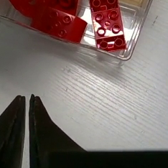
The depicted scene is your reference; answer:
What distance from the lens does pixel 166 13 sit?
338 mm

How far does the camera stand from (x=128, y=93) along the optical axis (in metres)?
0.325

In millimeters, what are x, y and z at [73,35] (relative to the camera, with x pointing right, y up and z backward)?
(-12, 54, -313)

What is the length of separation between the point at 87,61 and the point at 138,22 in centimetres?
7.1

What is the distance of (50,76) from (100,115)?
0.073 m

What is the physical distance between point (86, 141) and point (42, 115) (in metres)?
0.213

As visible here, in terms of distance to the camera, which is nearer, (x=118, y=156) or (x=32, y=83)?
(x=118, y=156)

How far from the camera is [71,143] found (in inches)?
3.58

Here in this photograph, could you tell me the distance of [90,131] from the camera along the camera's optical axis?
320 mm

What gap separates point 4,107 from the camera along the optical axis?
32.7 centimetres

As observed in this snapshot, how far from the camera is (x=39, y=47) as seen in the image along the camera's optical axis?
337 millimetres

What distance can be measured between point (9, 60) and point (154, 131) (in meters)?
0.184

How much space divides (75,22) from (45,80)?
7.5 centimetres

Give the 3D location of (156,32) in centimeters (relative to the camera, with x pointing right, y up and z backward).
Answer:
(8.2, 5.9, -33.5)

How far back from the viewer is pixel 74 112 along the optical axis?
324 millimetres

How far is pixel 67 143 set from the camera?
88 mm

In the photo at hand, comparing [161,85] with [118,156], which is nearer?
[118,156]

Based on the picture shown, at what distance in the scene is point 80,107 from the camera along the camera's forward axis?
0.324m

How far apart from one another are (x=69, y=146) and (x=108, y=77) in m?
0.245

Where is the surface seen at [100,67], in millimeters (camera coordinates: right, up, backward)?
(18, 20, -331)

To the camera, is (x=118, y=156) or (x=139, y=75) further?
(x=139, y=75)
